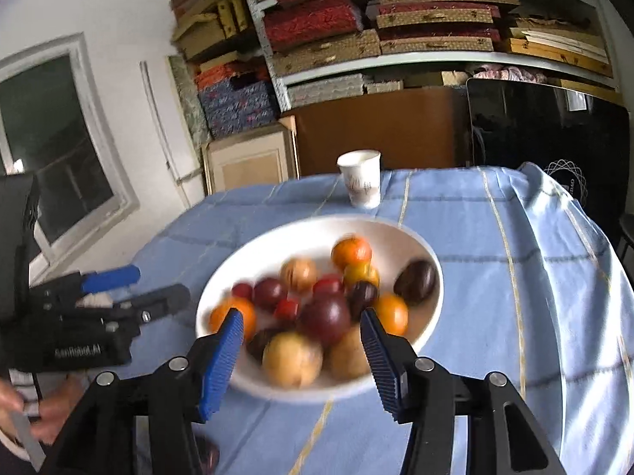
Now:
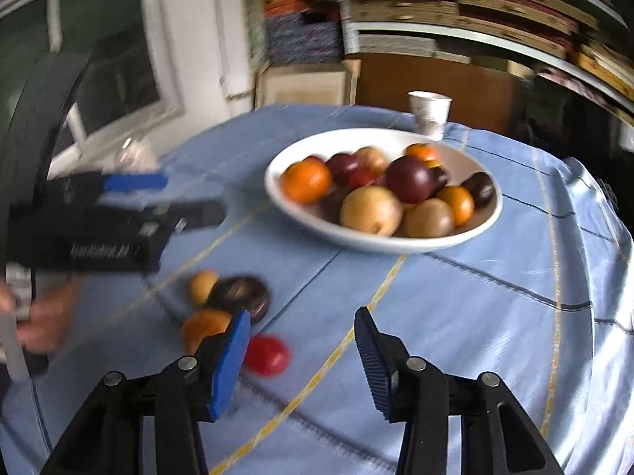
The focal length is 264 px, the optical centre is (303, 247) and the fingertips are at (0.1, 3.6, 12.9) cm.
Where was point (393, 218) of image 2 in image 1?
[313, 365]
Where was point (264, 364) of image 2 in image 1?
out of view
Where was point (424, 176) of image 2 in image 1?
[337, 311]
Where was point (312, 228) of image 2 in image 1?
[237, 386]
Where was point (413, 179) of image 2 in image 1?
[328, 320]
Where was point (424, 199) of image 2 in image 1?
[345, 334]
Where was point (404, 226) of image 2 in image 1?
[328, 365]
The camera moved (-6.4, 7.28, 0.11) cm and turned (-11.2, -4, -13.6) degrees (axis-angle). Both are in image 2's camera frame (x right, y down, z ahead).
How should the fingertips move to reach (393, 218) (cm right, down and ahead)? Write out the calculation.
Same point in image 1: (313, 365)
Lens distortion: too large to triangulate
Depth by eye ≈ 18.9 cm
Right of the camera ≈ 6.8 cm
Down from the camera ≈ -2.2 cm
Offset = (right, down, depth) − fingertips = (6.8, -2.2, 18.9) − (0.1, 3.6, 12.9) = (6.7, -5.8, 6.0) cm
Between the fingers? no
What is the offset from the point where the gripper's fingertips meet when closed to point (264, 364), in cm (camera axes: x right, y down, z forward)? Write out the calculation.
Same point in image 1: out of view, so can't triangulate
Depth by eye ≈ 13.7 cm
Right of the camera ≈ -2.2 cm
Down from the camera ≈ 6.6 cm
Offset = (right, down, depth) − fingertips = (-2.2, 6.6, 13.7) − (0.1, 3.6, 12.9) = (-2.3, 3.0, 0.8) cm
Between the fingers? no
